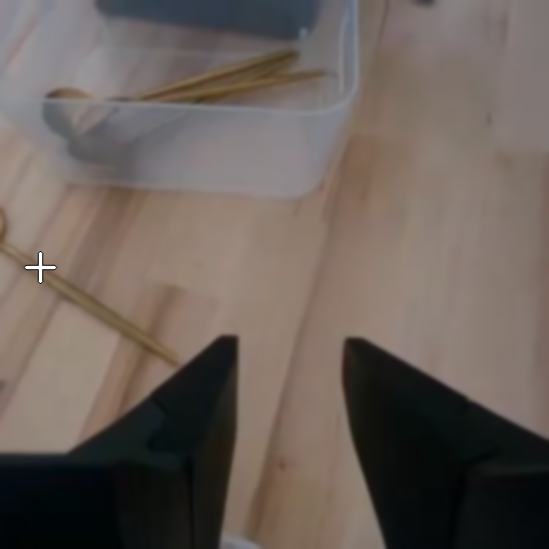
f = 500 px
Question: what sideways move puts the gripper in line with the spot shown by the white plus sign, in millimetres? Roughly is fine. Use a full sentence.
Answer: The left-right offset of the spot shown by the white plus sign with respect to the end effector is 135 millimetres to the left.

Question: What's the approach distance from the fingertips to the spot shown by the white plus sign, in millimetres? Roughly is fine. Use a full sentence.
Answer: The remaining forward travel before the fingers are even with the spot shown by the white plus sign is 174 millimetres.

